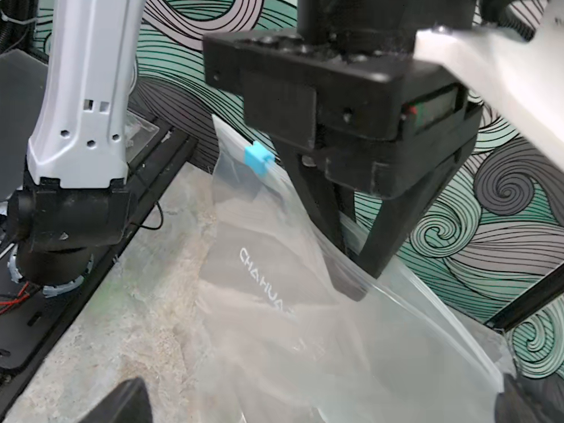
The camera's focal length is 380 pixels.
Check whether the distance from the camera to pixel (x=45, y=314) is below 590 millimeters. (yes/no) yes
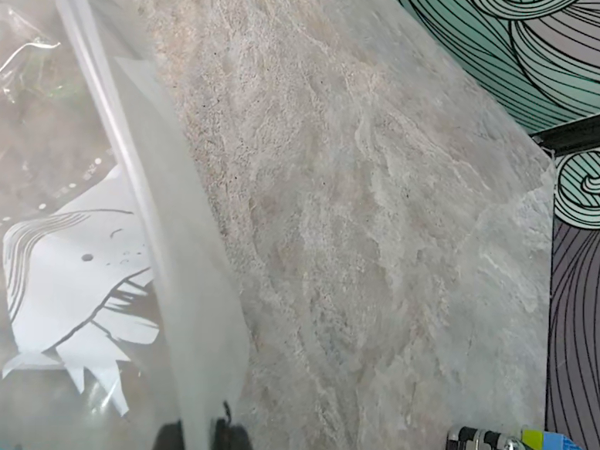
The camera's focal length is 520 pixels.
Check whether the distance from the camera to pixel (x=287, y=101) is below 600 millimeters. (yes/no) yes
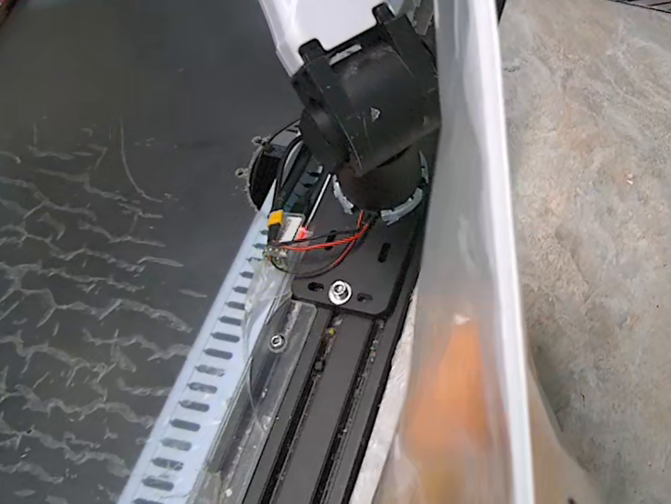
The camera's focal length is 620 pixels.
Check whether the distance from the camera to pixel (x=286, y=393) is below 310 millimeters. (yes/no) no
